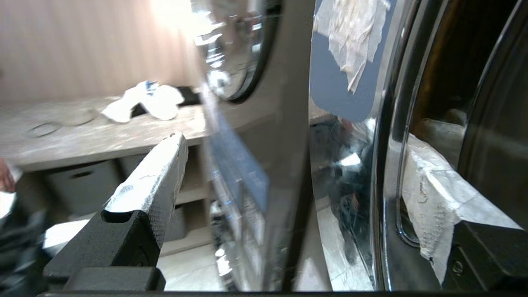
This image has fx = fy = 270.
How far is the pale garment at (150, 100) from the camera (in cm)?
132.0
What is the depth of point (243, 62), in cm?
40.0
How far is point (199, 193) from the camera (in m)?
1.452
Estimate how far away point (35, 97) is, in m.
1.327
